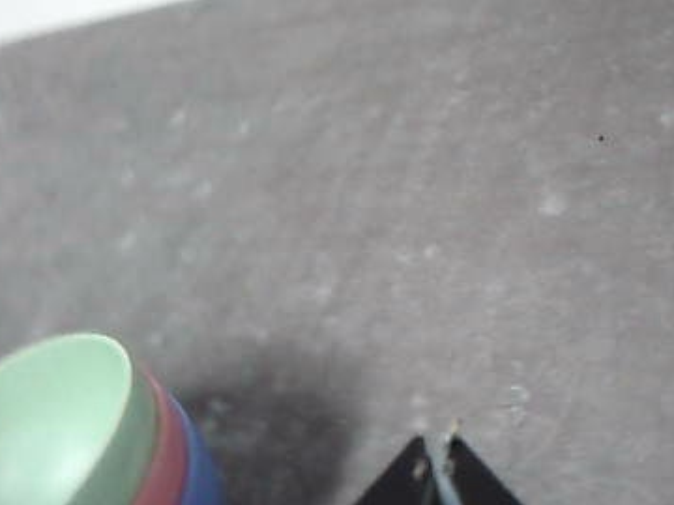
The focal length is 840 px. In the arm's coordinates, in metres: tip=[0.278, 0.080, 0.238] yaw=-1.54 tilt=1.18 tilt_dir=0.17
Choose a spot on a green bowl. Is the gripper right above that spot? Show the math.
Green bowl: at (12, 479)
Going straight down, the gripper lands: below the picture
Offset right in the picture ≈ -0.273 m
Offset up in the picture ≈ 0.155 m
Picture right, in the arm's axes = (cos(yaw), sin(yaw)) = (cos(-1.54), sin(-1.54)) = (0.031, -1.000)
Picture up, in the arm's axes = (-sin(yaw), cos(yaw)) = (1.000, 0.031)
Move = offset right × picture right + offset up × picture up = -0.273 × (0.031, -1.000) + 0.155 × (1.000, 0.031) = (0.147, 0.278) m
Target = tip + move = (0.278, 0.080) + (0.147, 0.278) = (0.425, 0.358) m
Distance to move = √(0.147² + 0.278²) = 0.314 m
Lined up (within 0.02 m)? 0.314 ≥ 0.02, so no
